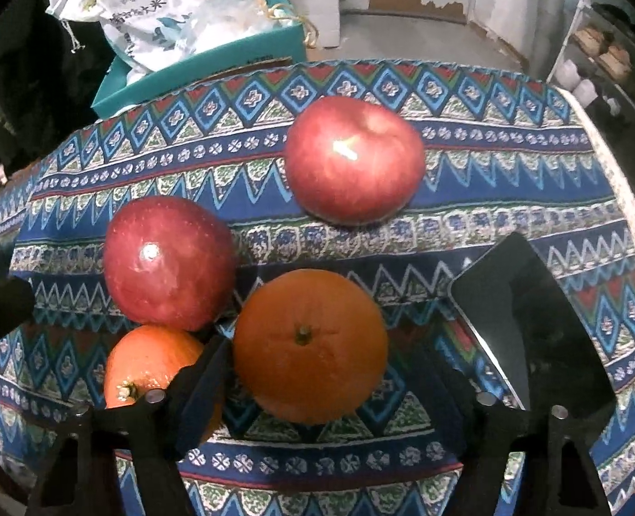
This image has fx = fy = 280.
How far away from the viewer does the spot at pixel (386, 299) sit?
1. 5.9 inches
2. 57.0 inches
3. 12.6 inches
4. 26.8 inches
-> 1
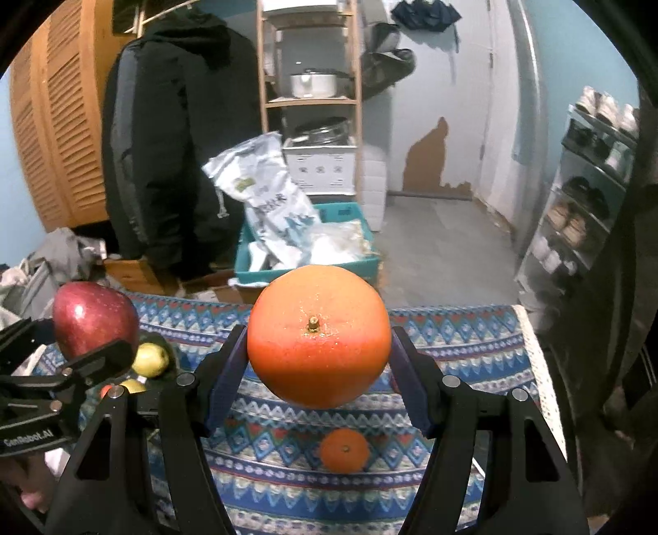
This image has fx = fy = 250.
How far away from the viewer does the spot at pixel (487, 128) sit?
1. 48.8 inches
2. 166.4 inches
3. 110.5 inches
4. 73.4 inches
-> 1
